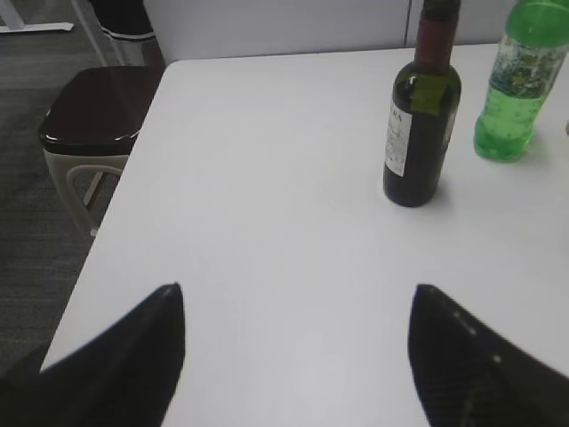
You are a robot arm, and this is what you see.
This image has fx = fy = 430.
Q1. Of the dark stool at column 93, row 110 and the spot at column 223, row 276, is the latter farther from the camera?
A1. No.

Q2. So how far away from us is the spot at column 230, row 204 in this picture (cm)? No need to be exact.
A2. The estimated depth of the spot at column 230, row 204 from the camera is 54 cm.

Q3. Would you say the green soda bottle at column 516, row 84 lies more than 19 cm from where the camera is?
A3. Yes.

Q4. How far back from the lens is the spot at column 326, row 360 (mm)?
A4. In this image, the depth of the spot at column 326, row 360 is roughly 406 mm.

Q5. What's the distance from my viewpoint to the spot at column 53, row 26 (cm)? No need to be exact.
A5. In camera coordinates, the spot at column 53, row 26 has a depth of 220 cm.

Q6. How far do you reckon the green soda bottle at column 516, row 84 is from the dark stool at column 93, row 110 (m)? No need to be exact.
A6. The green soda bottle at column 516, row 84 and the dark stool at column 93, row 110 sit about 0.89 m from each other.

